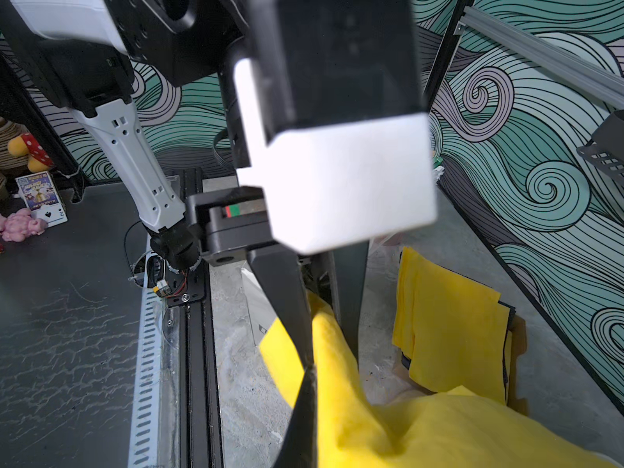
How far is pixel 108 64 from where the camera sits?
1.045 feet

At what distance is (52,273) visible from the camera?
0.565 metres

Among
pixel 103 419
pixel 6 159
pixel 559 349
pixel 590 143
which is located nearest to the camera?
pixel 590 143

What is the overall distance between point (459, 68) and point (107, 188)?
1.023 meters

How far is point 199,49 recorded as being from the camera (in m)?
0.149

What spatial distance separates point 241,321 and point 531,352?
0.601 m

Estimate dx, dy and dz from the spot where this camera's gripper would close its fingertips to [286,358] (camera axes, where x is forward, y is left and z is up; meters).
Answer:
(0.037, 0.014, -0.009)

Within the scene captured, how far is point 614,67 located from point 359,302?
67.3 cm

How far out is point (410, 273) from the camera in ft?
1.692

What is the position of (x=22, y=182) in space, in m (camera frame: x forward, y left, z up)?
(0.644, 0.683, 0.115)

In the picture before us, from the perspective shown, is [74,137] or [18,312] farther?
[74,137]

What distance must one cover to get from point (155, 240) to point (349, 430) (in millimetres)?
526

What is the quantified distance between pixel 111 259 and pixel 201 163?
0.336m

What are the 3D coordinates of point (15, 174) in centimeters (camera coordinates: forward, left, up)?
(67.6, 73.6, 13.8)

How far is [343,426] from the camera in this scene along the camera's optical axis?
0.217 feet

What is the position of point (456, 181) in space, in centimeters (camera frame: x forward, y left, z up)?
(81.9, -45.7, 15.7)

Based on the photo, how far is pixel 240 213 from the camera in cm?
11.8

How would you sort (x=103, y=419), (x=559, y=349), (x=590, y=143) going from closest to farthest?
(x=590, y=143), (x=103, y=419), (x=559, y=349)

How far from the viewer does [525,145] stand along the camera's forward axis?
23.92 inches

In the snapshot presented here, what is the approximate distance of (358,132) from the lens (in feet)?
0.157

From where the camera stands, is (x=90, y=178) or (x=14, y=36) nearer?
(x=14, y=36)

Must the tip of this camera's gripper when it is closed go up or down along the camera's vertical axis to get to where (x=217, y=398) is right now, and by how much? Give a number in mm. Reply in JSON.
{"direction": "down", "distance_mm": 214}

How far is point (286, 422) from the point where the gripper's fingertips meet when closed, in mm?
394

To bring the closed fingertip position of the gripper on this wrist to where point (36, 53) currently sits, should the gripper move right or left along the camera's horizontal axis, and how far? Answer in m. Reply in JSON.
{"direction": "left", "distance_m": 0.277}

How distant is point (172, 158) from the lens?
0.752 m

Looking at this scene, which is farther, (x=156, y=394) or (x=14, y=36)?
(x=156, y=394)

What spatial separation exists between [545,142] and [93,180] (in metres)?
1.123
